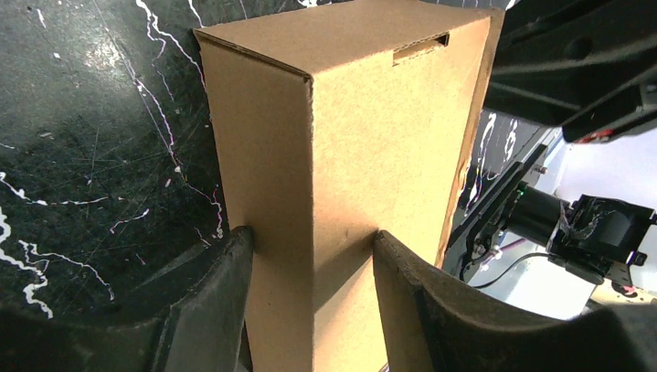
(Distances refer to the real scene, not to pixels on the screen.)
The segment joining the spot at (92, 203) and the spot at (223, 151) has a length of 1.7 inches.
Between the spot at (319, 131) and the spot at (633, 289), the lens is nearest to the spot at (319, 131).
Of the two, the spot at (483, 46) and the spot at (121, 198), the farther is the spot at (483, 46).
